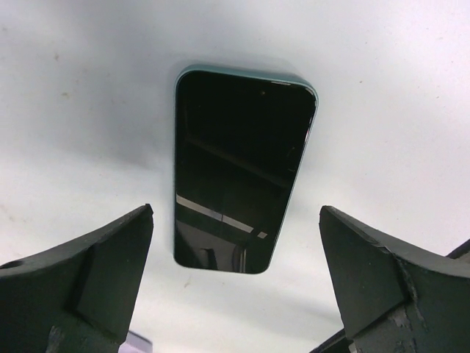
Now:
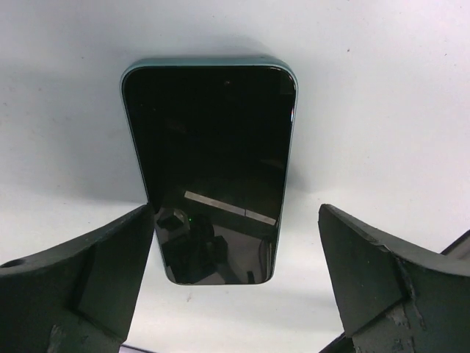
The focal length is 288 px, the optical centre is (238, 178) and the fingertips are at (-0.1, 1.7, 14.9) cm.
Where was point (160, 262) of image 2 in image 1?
[169, 242]
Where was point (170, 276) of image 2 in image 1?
[176, 257]
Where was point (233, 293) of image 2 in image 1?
[228, 285]
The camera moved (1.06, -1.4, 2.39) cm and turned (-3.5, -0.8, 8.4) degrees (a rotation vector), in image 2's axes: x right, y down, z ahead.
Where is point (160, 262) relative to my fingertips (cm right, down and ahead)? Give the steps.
In image 1: (169, 242)
Lens distortion: small
Corrected for the turn = (169, 242) rotated by (3.5, 0.8, -8.4) degrees = (183, 233)
Parallax in y = 233 - 262 = -29 px
Pixels from centre = 233 - 178 = 55 px
Depth = (focal length · move down - pixels from centre · move ahead) / parallax = (288 · (-1.4) - 55 · 2.39) / (-29) = (-403.2 - 131.45) / (-29) = -534.65 / (-29) = 18.4 cm
Right of the camera = (x - centre x) · depth / focal length = (160 - 238) · 18.4 / 288 = -5.0 cm
Down from the camera = (y - centre y) · depth / focal length = (262 - 178) · 18.4 / 288 = 5.4 cm
Offset = (right, down, depth) - fingertips = (-5.0, 5.4, 18.4) - (-0.1, 1.7, 14.9) = (-4.9, 3.7, 3.5) cm
Would the fingertips close on that exact spot? no
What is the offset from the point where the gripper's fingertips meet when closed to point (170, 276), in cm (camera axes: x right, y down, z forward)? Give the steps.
In image 1: (176, 257)
Lens distortion: small
Corrected for the turn = (176, 257) rotated by (3.5, 0.8, -8.4) degrees = (192, 246)
Parallax in y = 246 - 276 = -30 px
Pixels from centre = 246 - 178 = 68 px
Depth = (focal length · move down - pixels from centre · move ahead) / parallax = (288 · (-1.4) - 68 · 2.39) / (-30) = (-403.2 - 162.52) / (-30) = -565.72 / (-30) = 18.9 cm
Right of the camera = (x - centre x) · depth / focal length = (170 - 238) · 18.9 / 288 = -4.5 cm
Down from the camera = (y - centre y) · depth / focal length = (276 - 178) · 18.9 / 288 = 6.4 cm
Offset = (right, down, depth) - fingertips = (-4.5, 6.4, 18.9) - (-0.1, 1.7, 14.9) = (-4.4, 4.7, 4.0) cm
Would the fingertips close on that exact spot? no
